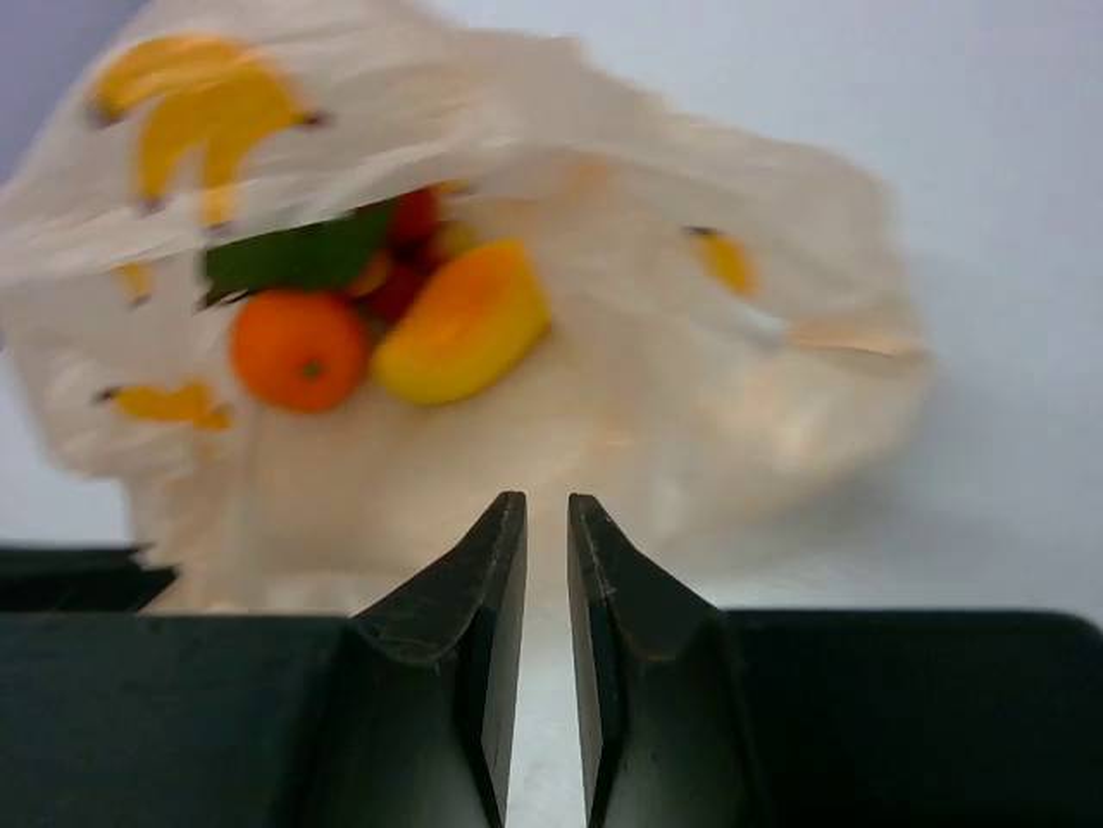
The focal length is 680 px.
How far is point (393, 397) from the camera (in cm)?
41.2
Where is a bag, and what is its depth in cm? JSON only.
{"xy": [614, 406], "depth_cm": 36.6}
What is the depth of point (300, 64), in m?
0.206
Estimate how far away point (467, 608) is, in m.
0.083
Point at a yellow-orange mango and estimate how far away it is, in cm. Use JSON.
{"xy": [476, 318], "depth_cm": 35.9}
